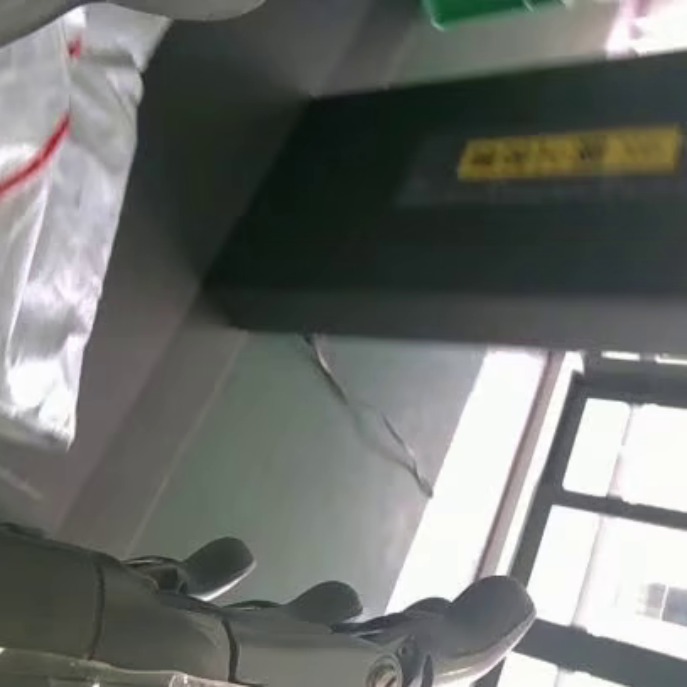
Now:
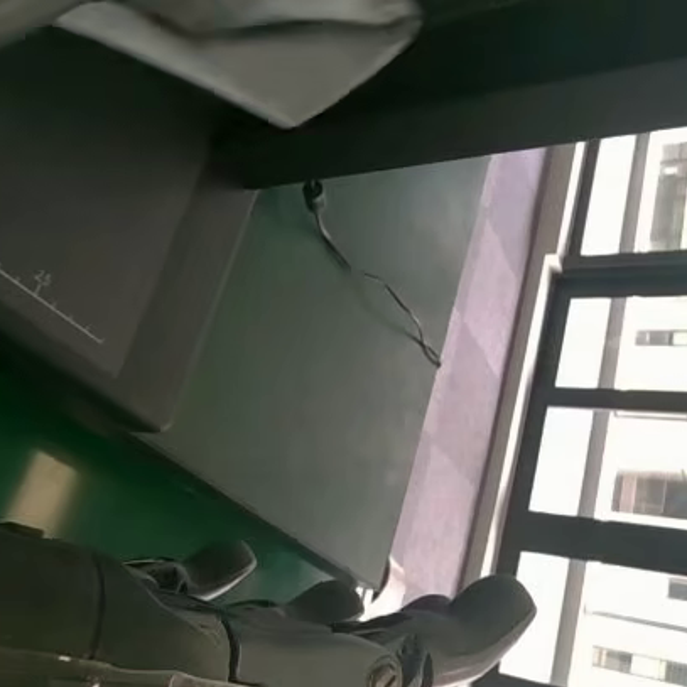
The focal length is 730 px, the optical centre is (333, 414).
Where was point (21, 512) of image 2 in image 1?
out of view
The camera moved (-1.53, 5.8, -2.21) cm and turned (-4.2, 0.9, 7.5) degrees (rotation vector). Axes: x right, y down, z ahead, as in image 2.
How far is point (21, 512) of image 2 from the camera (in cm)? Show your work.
Match in image 1: out of view, so can't triangulate
Depth ≈ 39.5 cm
